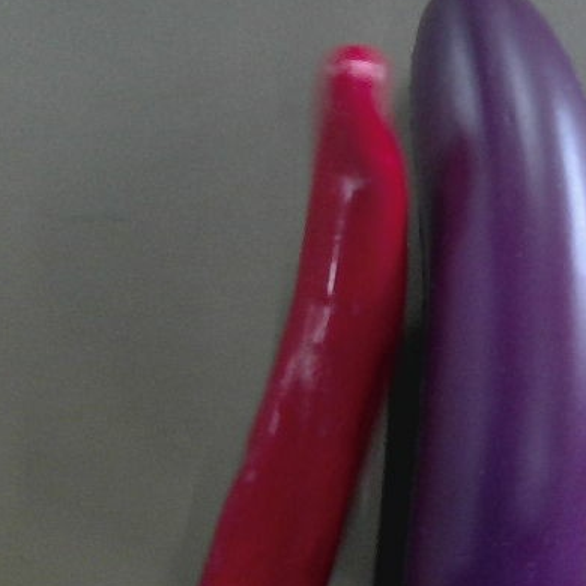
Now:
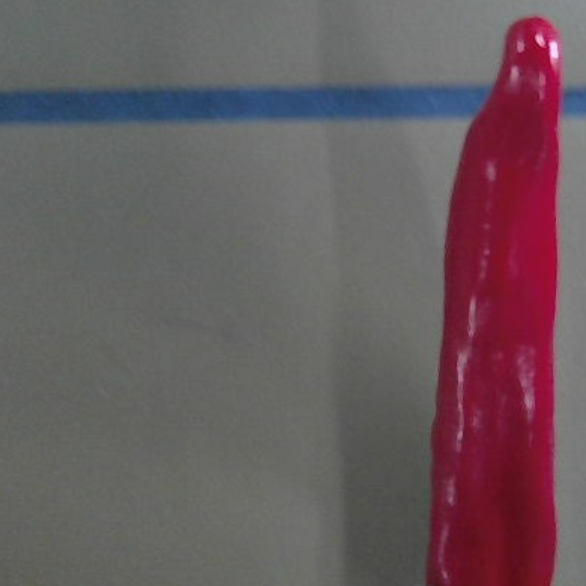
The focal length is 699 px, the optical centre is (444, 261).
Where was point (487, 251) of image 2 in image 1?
moved
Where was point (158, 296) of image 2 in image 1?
out of view
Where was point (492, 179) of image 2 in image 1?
moved
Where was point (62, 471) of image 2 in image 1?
out of view
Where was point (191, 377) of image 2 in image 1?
out of view
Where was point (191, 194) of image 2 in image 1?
out of view
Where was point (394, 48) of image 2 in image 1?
out of view
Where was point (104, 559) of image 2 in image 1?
out of view
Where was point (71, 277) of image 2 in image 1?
out of view
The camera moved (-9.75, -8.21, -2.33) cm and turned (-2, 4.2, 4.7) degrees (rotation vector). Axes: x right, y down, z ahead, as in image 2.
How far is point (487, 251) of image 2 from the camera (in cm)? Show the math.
In image 1: it moved, so can't triangulate
Depth ≈ 16.0 cm
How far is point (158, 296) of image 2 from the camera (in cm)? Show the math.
In image 1: out of view, so can't triangulate
Depth ≈ 20.9 cm
